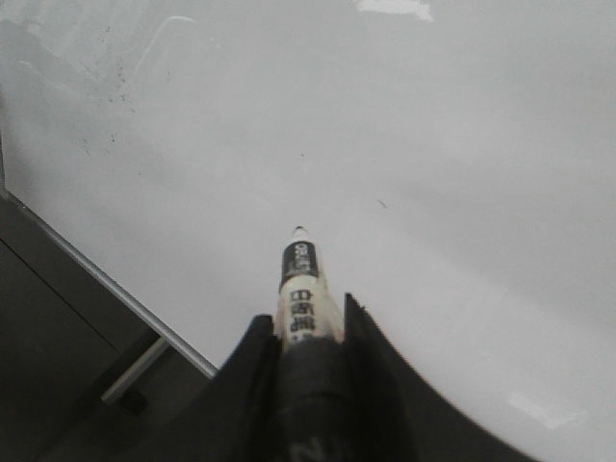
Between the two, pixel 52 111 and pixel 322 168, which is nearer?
pixel 322 168

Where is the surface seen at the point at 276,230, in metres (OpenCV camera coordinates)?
(-0.023, 0.009, 0.385)

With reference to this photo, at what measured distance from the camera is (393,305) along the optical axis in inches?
12.75

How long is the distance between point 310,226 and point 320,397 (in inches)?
11.20

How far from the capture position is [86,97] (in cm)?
48.8

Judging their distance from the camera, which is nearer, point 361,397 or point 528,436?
point 361,397

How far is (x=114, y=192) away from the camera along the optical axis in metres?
0.51

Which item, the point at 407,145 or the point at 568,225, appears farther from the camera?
the point at 407,145

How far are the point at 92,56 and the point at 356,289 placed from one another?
345mm

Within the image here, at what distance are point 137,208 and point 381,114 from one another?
0.986 feet

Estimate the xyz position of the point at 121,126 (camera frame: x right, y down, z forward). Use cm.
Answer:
(-18.0, -9.2, 46.8)

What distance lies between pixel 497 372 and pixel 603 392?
54 millimetres

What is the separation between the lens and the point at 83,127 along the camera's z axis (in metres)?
0.51

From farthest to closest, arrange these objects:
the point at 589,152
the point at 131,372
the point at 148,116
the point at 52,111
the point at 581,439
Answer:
the point at 131,372, the point at 52,111, the point at 148,116, the point at 581,439, the point at 589,152

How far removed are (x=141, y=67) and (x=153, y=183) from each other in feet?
0.35

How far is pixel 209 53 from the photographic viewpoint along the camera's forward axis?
1.256 feet

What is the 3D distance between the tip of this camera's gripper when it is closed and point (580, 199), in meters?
0.19

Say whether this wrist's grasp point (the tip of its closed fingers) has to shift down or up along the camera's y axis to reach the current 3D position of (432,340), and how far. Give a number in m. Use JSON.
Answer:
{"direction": "down", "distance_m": 0.046}

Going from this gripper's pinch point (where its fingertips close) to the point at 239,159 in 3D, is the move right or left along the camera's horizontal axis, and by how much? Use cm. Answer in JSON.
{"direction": "left", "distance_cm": 5.7}

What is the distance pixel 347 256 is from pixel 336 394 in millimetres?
265

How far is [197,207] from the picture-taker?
437 millimetres

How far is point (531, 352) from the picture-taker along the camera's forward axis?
26.8 centimetres

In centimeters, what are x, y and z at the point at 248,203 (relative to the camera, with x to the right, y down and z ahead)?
(-4.7, -1.4, 39.8)

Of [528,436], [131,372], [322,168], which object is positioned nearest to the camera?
[528,436]

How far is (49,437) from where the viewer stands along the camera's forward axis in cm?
115.6

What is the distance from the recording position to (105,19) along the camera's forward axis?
444mm

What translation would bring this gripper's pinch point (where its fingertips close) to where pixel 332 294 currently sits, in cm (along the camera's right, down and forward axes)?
(1.8, 2.4, 24.3)
